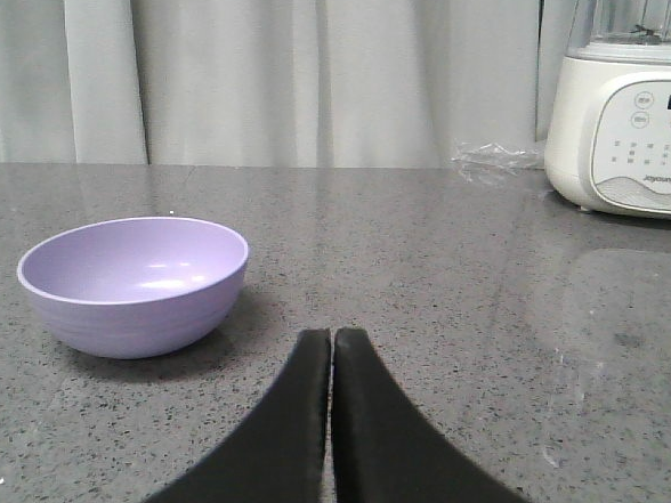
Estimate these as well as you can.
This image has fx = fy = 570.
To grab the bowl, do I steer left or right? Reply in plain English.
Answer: Easy: left.
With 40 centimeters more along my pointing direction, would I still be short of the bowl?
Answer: no
